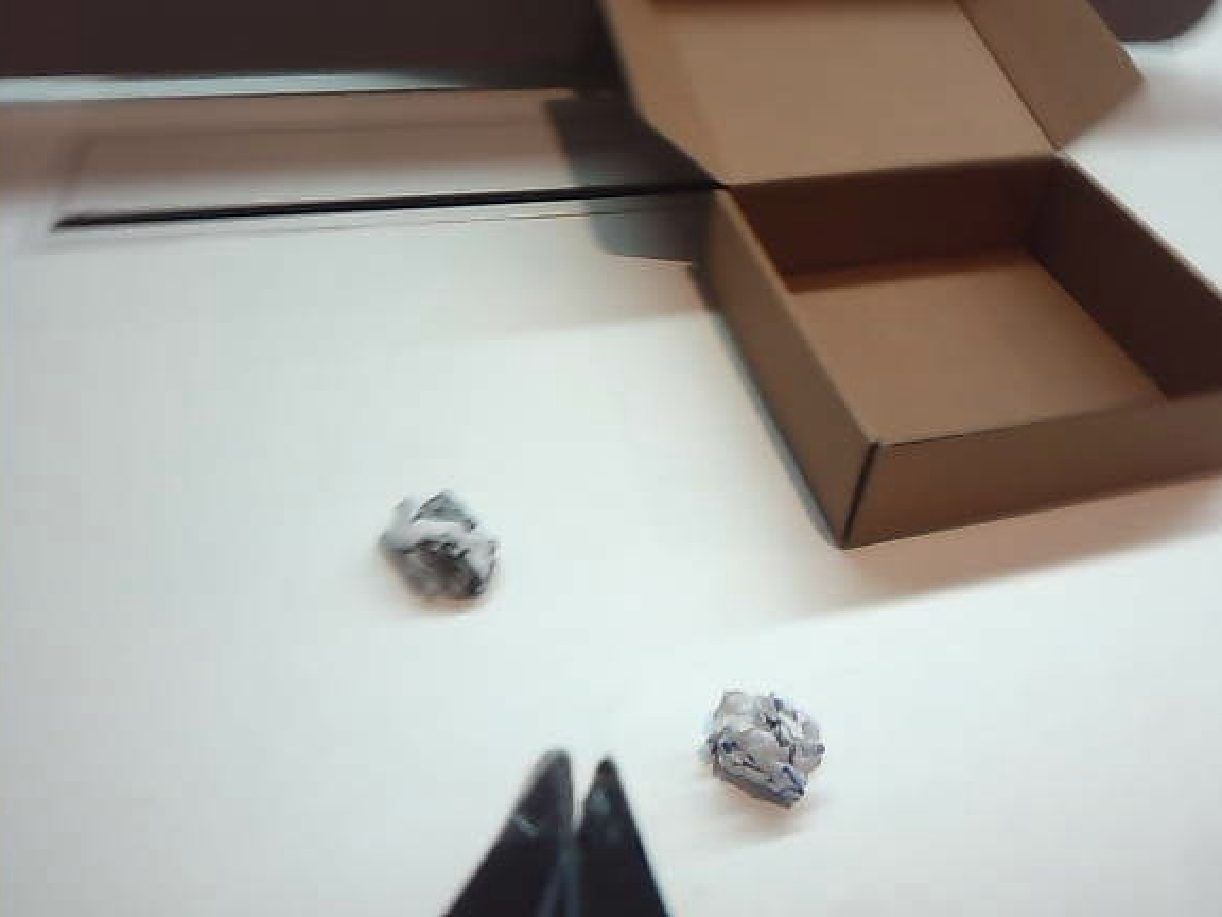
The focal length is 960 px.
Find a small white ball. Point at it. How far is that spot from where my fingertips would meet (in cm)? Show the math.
Where the fingertips would meet: pixel (581, 796), depth ≈ 9.5 cm
Small white ball: pixel (764, 744), depth ≈ 30.8 cm
Forward = object depth − fingertip depth = 30.8 − 9.5 = 21.3 cm
Right of the fingertips ≈ 3.8 cm
Down from the fingertips ≈ 6.9 cm
Total distance = √(forward² + right² + down²) = √(21.3² + 3.8² + 6.9²) = 22.7 cm
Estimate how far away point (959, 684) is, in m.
0.356
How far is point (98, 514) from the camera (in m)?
0.384
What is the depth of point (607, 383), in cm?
45.8
